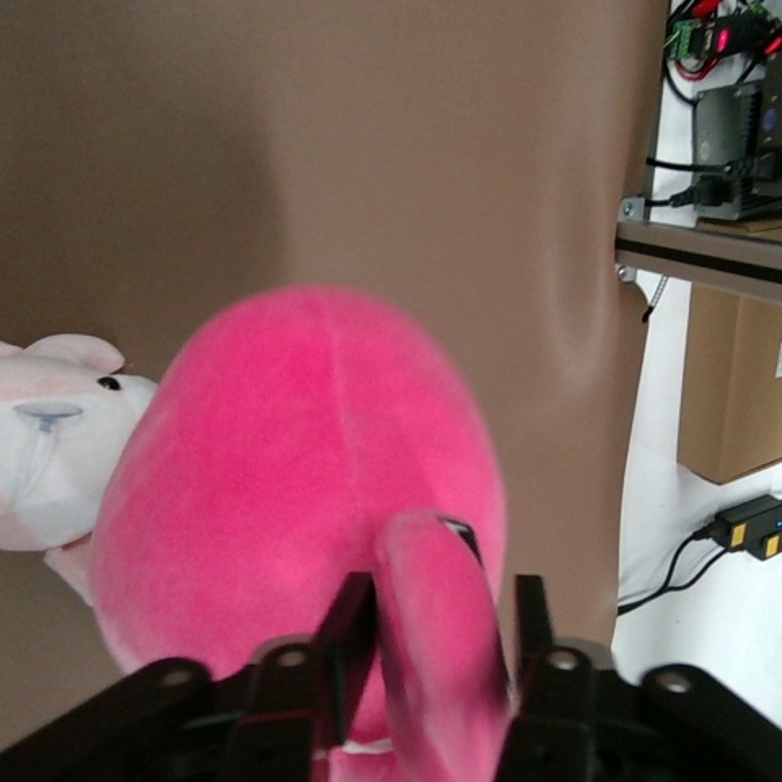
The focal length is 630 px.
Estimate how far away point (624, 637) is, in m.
0.848
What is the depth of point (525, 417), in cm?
62.9
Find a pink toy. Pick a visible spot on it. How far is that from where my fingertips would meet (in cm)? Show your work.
Where the fingertips would meet: pixel (445, 636), depth ≈ 16.4 cm
Pink toy: pixel (305, 439), depth ≈ 18.6 cm
Forward = object depth - fingertip depth = 18.6 - 16.4 = 2.2 cm
Right of the fingertips ≈ -4.3 cm
Down from the fingertips ≈ -5.0 cm
Straight-line distance = sqrt(forward^2 + right^2 + down^2) = sqrt(2.2^2 + (-4.3)^2 + (-5.0)^2) = 7.0 cm
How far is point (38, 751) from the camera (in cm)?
9.3
